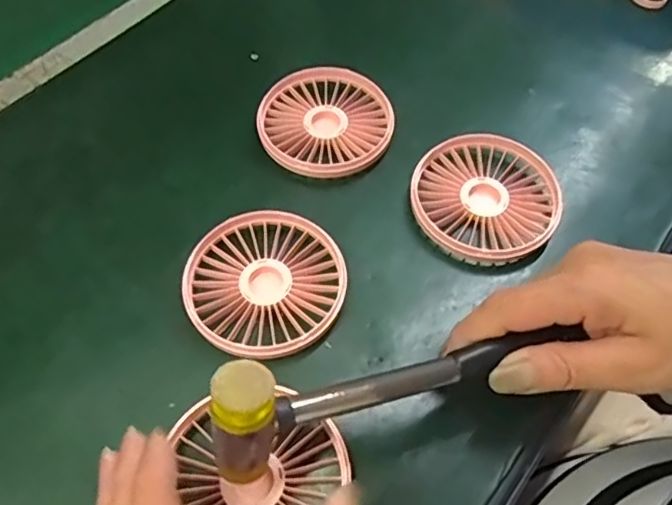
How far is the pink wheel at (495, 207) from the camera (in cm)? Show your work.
Edges: (410, 199), (563, 199)
Actual size: about 9.3 cm
Size in the image = 563 - 410 = 153 px
Focal length: about 590 px
Distance = focal length * actual size / size in the image = 590 * 9.3 / 153 = 35.9 cm
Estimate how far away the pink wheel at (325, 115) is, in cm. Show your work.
Edges: (256, 122), (394, 122)
Actual size: about 9.2 cm
Size in the image = 394 - 256 = 138 px
Distance = focal length * actual size / size in the image = 590 * 9.2 / 138 = 39.3 cm
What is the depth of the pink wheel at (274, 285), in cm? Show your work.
Edges: (181, 286), (347, 286)
Actual size: about 9.4 cm
Size in the image = 347 - 181 = 166 px
Distance = focal length * actual size / size in the image = 590 * 9.4 / 166 = 33.4 cm
